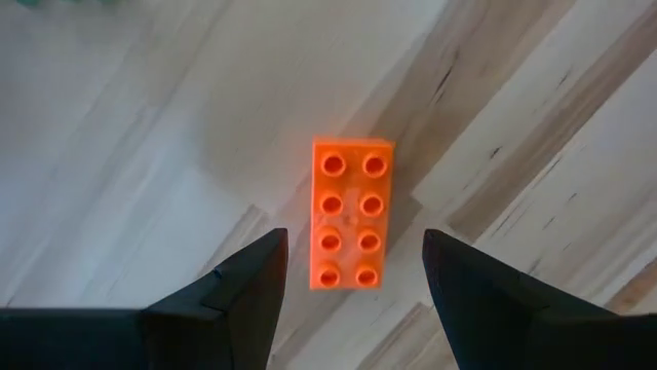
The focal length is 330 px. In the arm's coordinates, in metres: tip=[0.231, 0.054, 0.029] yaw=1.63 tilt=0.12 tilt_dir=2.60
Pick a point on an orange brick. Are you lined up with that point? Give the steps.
Orange brick: pixel (350, 215)
Going straight down, the gripper lands at: (351, 218)
Offset right in the image ≈ 0.000 m
Offset up in the image ≈ 0.002 m
Image right, in the arm's axes = (cos(yaw), sin(yaw)) = (cos(1.63), sin(1.63)) = (-0.059, 0.998)
Image up, in the arm's axes = (-sin(yaw), cos(yaw)) = (-0.998, -0.059)
Move = offset right * image right + offset up * image up = 0.000 * (-0.059, 0.998) + 0.002 * (-0.998, -0.059) = (-0.002, 0.000) m
Goal = tip + move = (0.231, 0.054) + (-0.002, 0.000) = (0.229, 0.054) m
Distance to move = sqrt((-0.002)^2 + 0.000^2) = 0.002 m
Lined up (within 0.02 m)? 0.002 < 0.02, so yes
